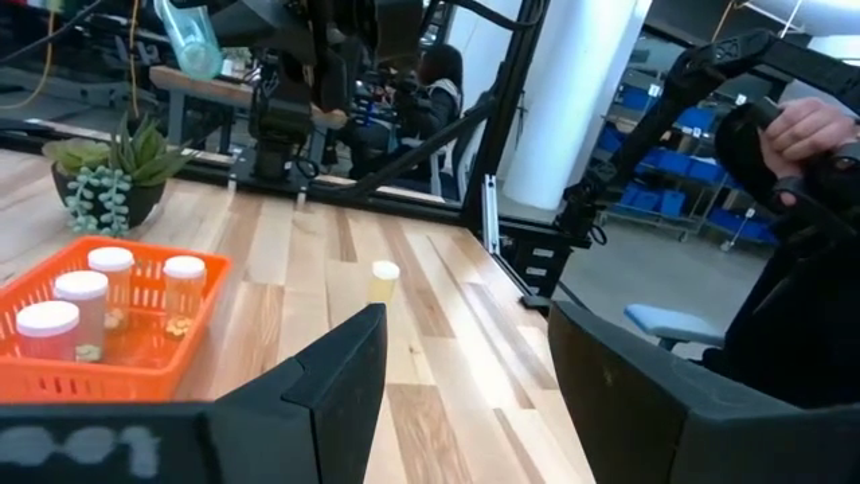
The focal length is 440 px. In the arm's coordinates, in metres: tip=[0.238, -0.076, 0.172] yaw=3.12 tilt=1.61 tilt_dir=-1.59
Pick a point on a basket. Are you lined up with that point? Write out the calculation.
Basket: pixel (114, 343)
Going straight down, the gripper lands: below the picture
Gap right in the picture: about -0.208 m
Gap up in the picture: about 0.186 m
Picture right, in the arm's axes = (cos(yaw), sin(yaw)) = (cos(3.12), sin(3.12)) = (-1.000, 0.022)
Picture up, in the arm's axes = (-sin(yaw), cos(yaw)) = (-0.022, -1.000)
Move = gap right * picture right + gap up * picture up = -0.208 * (-1.000, 0.022) + 0.186 * (-0.022, -1.000) = (0.204, -0.191) m
New position = tip + move = (0.238, -0.076) + (0.204, -0.191) = (0.442, -0.267) m
Length of the move = sqrt(0.204^2 + (-0.191)^2) = 0.279 m
Lined up (within 0.02 m)? 0.279 >= 0.02, so no
